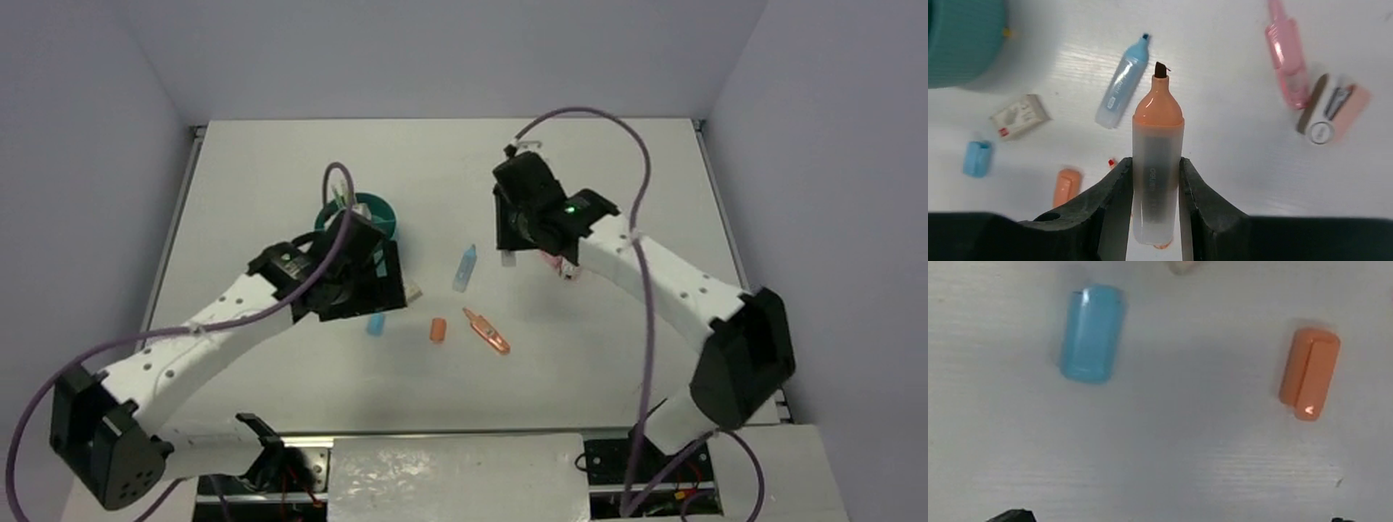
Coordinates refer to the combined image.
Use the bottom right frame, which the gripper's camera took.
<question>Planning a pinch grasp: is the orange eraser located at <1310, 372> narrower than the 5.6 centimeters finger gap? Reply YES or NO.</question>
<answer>YES.</answer>
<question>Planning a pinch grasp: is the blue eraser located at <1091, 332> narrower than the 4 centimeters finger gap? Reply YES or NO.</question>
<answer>YES.</answer>
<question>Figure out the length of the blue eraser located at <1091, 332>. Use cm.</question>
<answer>4.4</answer>
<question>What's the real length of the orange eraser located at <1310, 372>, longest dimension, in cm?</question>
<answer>4.6</answer>
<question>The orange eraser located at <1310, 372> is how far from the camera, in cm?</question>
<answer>27.5</answer>
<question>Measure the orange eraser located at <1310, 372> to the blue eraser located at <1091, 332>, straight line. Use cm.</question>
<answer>11.0</answer>
